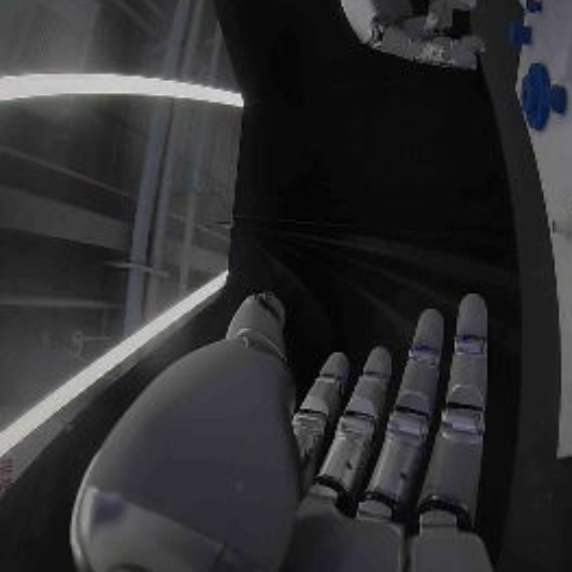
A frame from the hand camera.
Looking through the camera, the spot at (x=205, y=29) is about 2.6 metres away.
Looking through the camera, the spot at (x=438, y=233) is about 1.1 metres away.
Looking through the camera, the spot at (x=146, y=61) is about 2.2 metres away.
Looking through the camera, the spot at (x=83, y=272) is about 2.0 metres away.
